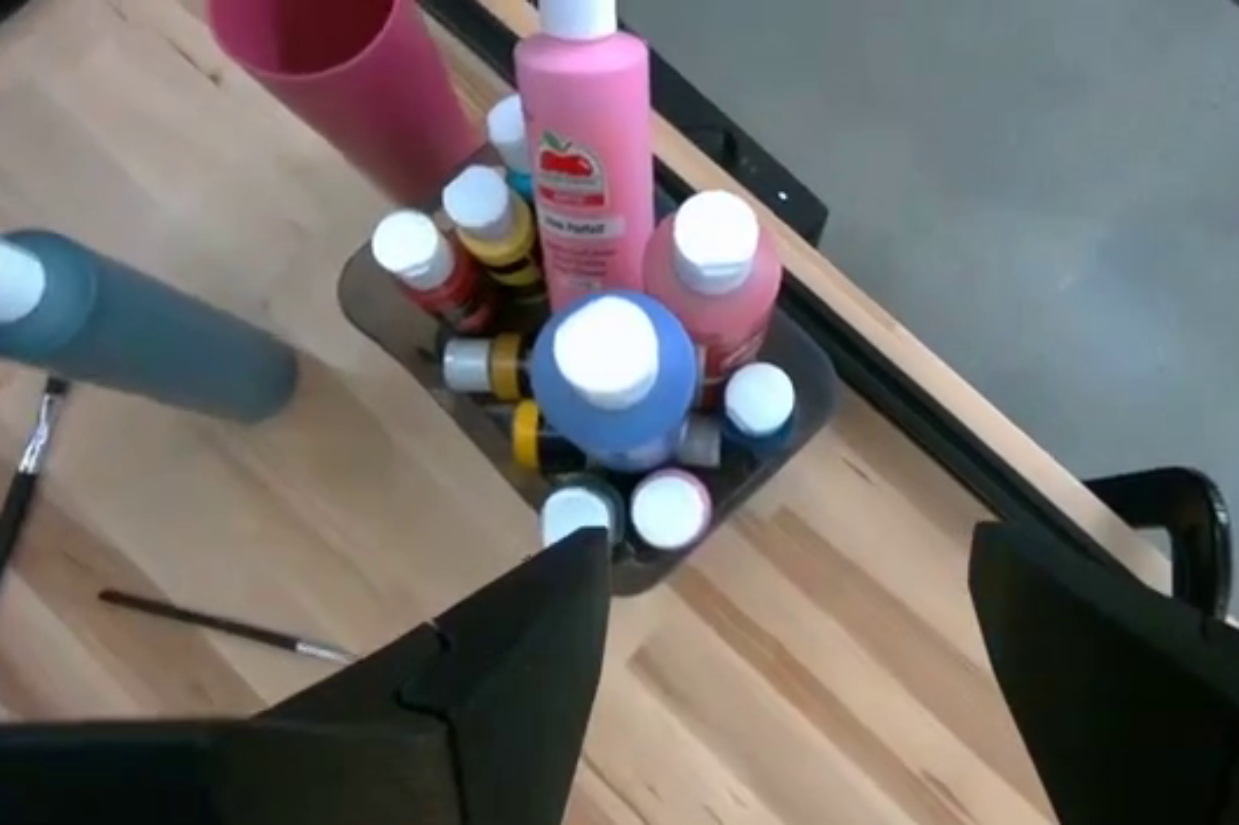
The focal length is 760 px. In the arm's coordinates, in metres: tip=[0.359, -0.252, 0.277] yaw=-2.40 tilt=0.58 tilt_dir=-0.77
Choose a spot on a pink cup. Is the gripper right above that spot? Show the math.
Pink cup: at (279, 38)
Spot straight below the gripper: (774, 580)
Error right in the picture ≈ -0.216 m
Error up in the picture ≈ 0.228 m
Picture right, in the arm's axes = (cos(yaw), sin(yaw)) = (cos(-2.40), sin(-2.40)) = (-0.737, -0.675)
Picture up, in the arm's axes = (-sin(yaw), cos(yaw)) = (0.675, -0.737)
Move = error right * picture right + error up * picture up = -0.216 * (-0.737, -0.675) + 0.228 * (0.675, -0.737) = (0.313, -0.022) m
New position = tip + move = (0.359, -0.252) + (0.313, -0.022) = (0.672, -0.274) m
Distance to move = sqrt(0.313^2 + (-0.022)^2) = 0.314 m
Lined up (within 0.02 m)? 0.314 >= 0.02, so no
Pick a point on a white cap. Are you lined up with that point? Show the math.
White cap: at (714, 230)
Spot straight below the gripper: (774, 580)
Error right in the picture ≈ -0.022 m
Error up in the picture ≈ 0.107 m
Picture right, in the arm's axes = (cos(yaw), sin(yaw)) = (cos(-2.40), sin(-2.40)) = (-0.737, -0.675)
Picture up, in the arm's axes = (-sin(yaw), cos(yaw)) = (0.675, -0.737)
Move = error right * picture right + error up * picture up = -0.022 * (-0.737, -0.675) + 0.107 * (0.675, -0.737) = (0.088, -0.064) m
New position = tip + move = (0.359, -0.252) + (0.088, -0.064) = (0.447, -0.316) m
Distance to move = sqrt(0.088^2 + (-0.064)^2) = 0.109 m
Lined up (within 0.02 m)? 0.109 >= 0.02, so no
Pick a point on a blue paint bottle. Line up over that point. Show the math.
Blue paint bottle: at (615, 351)
Spot straight below the gripper: (774, 580)
Error right in the picture ≈ -0.045 m
Error up in the picture ≈ 0.056 m
Picture right, in the arm's axes = (cos(yaw), sin(yaw)) = (cos(-2.40), sin(-2.40)) = (-0.737, -0.675)
Picture up, in the arm's axes = (-sin(yaw), cos(yaw)) = (0.675, -0.737)
Move = error right * picture right + error up * picture up = -0.045 * (-0.737, -0.675) + 0.056 * (0.675, -0.737) = (0.071, -0.011) m
New position = tip + move = (0.359, -0.252) + (0.071, -0.011) = (0.430, -0.263) m
Distance to move = sqrt(0.071^2 + (-0.011)^2) = 0.072 m
Already lined up (within 0.02 m)? 0.072 >= 0.02, so no
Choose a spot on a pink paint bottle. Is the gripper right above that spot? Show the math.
Pink paint bottle: at (580, 61)
Spot straight below the gripper: (774, 580)
Error right in the picture ≈ -0.071 m
Error up in the picture ≈ 0.179 m
Picture right, in the arm's axes = (cos(yaw), sin(yaw)) = (cos(-2.40), sin(-2.40)) = (-0.737, -0.675)
Picture up, in the arm's axes = (-sin(yaw), cos(yaw)) = (0.675, -0.737)
Move = error right * picture right + error up * picture up = -0.071 * (-0.737, -0.675) + 0.179 * (0.675, -0.737) = (0.173, -0.084) m
New position = tip + move = (0.359, -0.252) + (0.173, -0.084) = (0.532, -0.336) m
Distance to move = sqrt(0.173^2 + (-0.084)^2) = 0.192 m
Lined up (within 0.02 m)? 0.192 >= 0.02, so no
